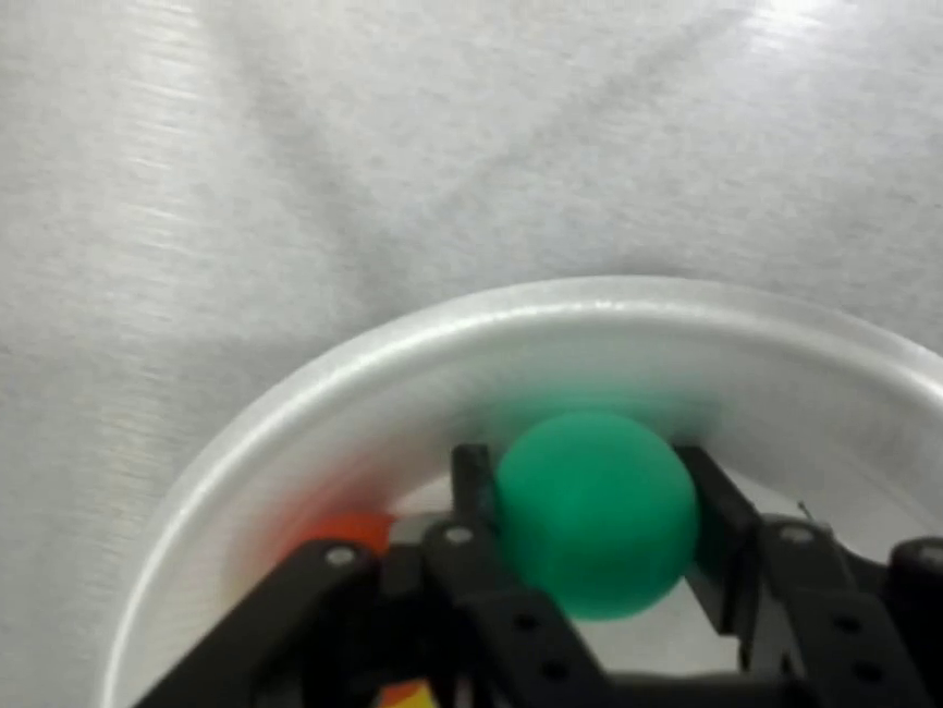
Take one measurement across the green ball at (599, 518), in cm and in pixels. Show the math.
Physical size ≈ 3.9 cm
Edges: (573, 413), (624, 617)
Size in the image = √((624 − 573)² + (617 − 413)²) = 210 px
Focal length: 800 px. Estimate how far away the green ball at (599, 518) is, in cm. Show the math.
Distance = focal length × physical size ÷ size in the image = 800 × 3.9 ÷ 210 = 14.9 cm
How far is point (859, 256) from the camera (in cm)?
16.2
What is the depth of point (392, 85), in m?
0.16
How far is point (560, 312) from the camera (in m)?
0.15
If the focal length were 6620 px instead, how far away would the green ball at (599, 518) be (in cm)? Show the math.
Distance = focal length × physical size ÷ size in the image = 6620 × 3.9 ÷ 210 = 122.9 cm
